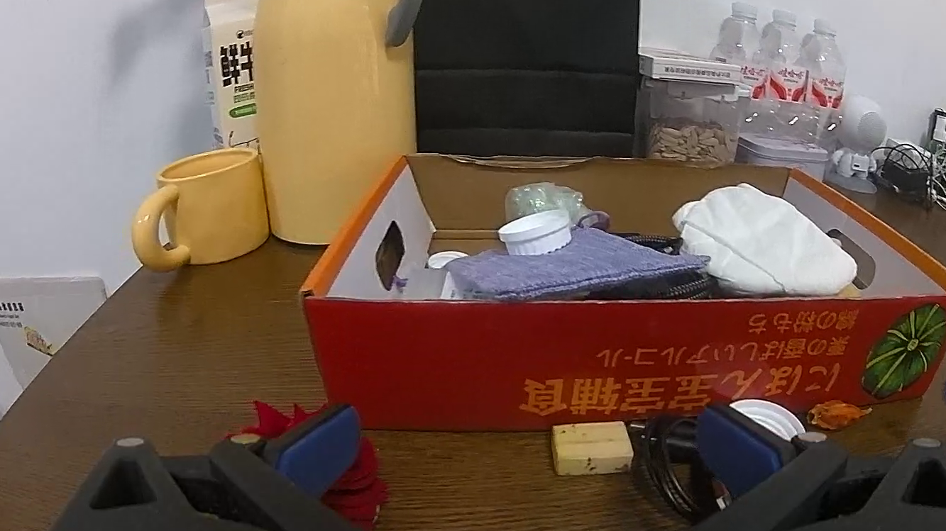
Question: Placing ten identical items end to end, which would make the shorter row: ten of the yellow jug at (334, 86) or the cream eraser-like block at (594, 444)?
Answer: The cream eraser-like block.

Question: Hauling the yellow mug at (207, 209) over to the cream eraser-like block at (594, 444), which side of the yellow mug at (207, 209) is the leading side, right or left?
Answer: Right.

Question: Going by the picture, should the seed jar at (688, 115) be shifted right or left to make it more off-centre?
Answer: Right.

